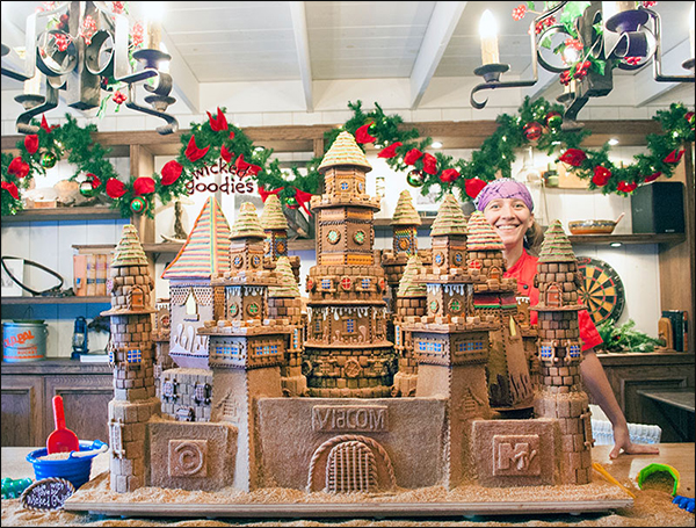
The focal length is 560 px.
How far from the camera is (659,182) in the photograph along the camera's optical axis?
543cm

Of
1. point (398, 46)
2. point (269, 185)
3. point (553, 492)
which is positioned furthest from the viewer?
point (269, 185)

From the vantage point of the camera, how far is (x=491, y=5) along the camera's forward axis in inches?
121

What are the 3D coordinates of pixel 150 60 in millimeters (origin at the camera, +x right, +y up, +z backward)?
(-704, 722, -2010)

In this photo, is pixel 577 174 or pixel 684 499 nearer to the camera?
pixel 684 499

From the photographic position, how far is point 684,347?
5371 millimetres

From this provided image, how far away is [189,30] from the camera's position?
9.85ft

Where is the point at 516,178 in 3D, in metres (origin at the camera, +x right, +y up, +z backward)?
(1.68, 0.86, -5.63)

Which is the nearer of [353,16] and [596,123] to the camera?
[353,16]

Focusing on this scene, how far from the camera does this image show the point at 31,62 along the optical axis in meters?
2.02

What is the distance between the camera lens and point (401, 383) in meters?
2.38

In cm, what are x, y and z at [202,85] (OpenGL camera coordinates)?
(-123, 151, -479)

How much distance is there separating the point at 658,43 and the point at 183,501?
2.40m

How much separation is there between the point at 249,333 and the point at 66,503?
910mm

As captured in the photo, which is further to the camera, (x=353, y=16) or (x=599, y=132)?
(x=599, y=132)

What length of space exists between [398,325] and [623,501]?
106cm

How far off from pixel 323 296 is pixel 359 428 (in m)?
0.68

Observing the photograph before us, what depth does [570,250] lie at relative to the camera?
86.3 inches

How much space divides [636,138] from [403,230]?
3873mm

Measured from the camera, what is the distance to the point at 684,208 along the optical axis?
18.0 feet

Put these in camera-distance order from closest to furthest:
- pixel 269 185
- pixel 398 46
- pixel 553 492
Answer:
pixel 553 492
pixel 398 46
pixel 269 185

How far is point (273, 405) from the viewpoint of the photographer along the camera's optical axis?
7.06ft

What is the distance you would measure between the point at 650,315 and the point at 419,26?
461cm
